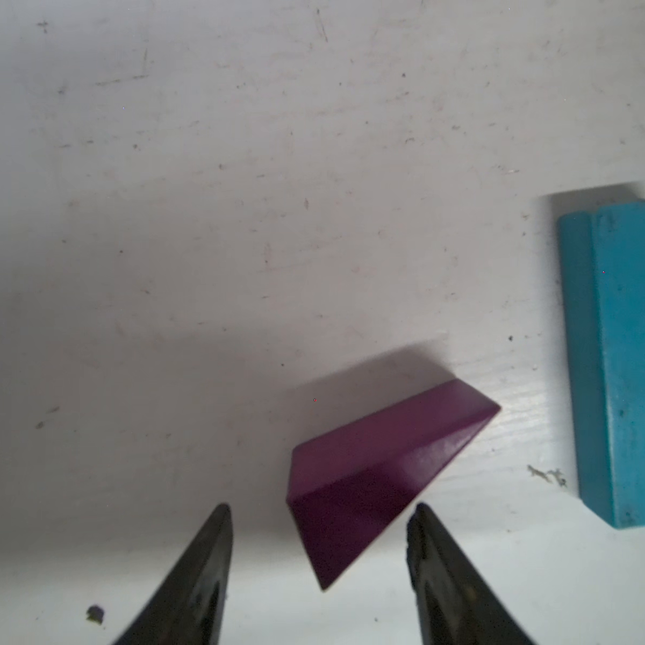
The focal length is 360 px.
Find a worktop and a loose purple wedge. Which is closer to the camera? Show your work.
Worktop: pixel (85, 223), depth ~ 11.4 cm
Loose purple wedge: pixel (375, 474), depth ~ 9.1 cm
Comparison: 9.1 < 11.4
Closer to the camera: loose purple wedge
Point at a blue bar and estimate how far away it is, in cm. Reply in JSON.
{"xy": [637, 363], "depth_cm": 10.4}
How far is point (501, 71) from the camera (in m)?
0.11
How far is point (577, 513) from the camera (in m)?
0.12
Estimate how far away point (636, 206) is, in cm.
10.0
